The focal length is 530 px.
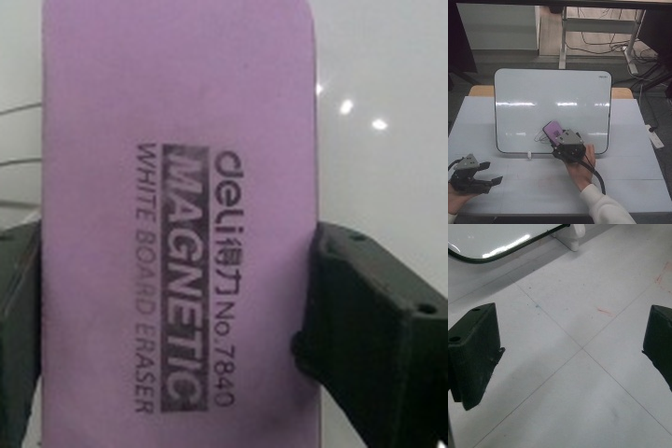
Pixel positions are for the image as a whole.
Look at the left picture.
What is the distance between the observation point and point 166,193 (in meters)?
0.088

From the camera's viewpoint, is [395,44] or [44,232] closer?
[44,232]

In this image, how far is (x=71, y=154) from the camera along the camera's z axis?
3.31 inches

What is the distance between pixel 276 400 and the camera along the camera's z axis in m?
0.092

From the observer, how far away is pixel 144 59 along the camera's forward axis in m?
0.088

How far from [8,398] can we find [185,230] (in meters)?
0.038

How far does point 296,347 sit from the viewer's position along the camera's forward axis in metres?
0.094

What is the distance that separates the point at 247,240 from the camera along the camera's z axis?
3.60 inches

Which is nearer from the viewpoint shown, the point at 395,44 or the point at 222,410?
the point at 222,410

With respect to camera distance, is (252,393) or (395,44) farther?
(395,44)

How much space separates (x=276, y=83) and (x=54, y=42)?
3.8cm

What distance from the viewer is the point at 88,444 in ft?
0.270

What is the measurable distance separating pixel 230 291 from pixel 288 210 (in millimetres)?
17

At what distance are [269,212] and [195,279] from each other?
17 millimetres

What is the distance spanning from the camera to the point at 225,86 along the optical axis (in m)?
0.092

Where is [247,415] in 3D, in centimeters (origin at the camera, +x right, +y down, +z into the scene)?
(0.4, 3.2, 9.0)

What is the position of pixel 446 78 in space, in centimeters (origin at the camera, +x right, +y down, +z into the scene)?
(6.1, -4.0, 16.2)
